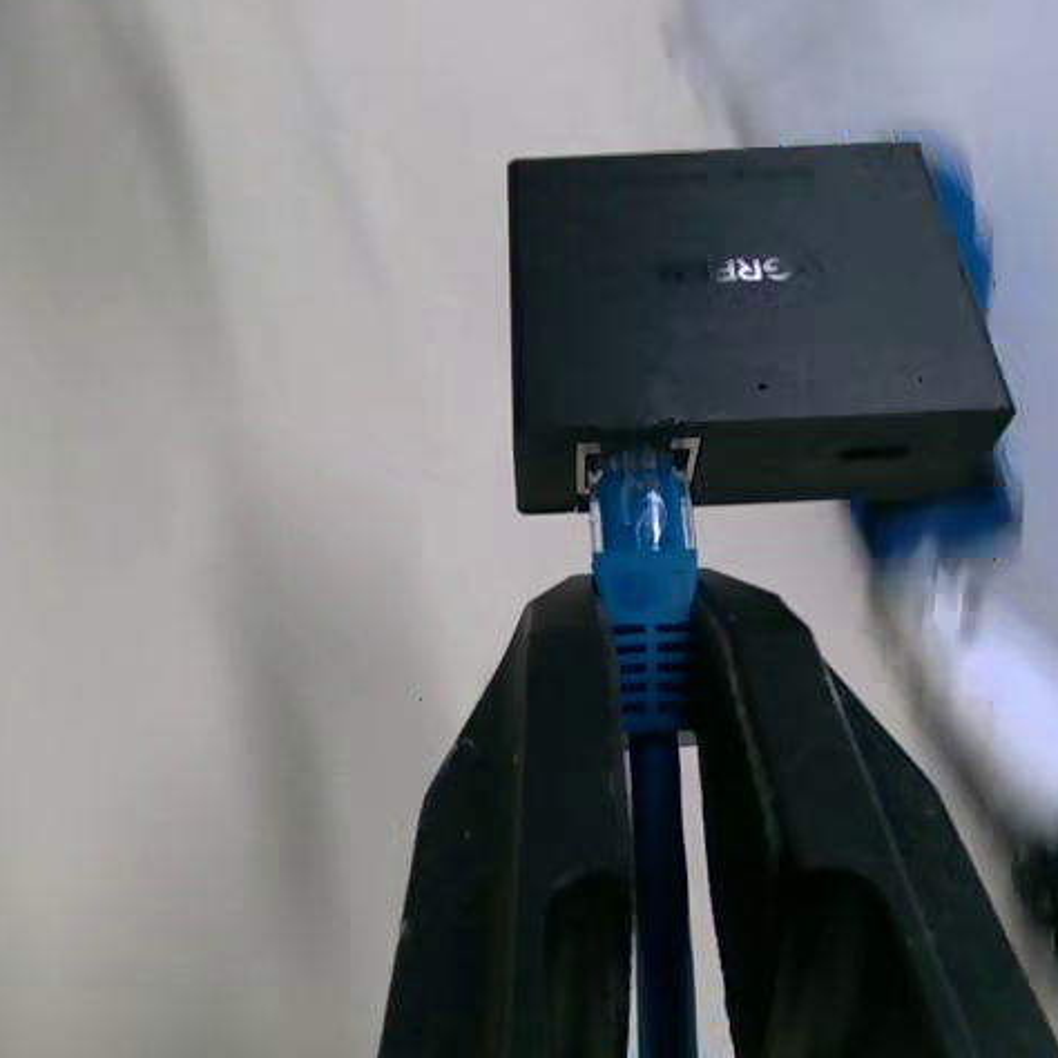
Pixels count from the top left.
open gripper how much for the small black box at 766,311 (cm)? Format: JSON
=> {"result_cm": 5}
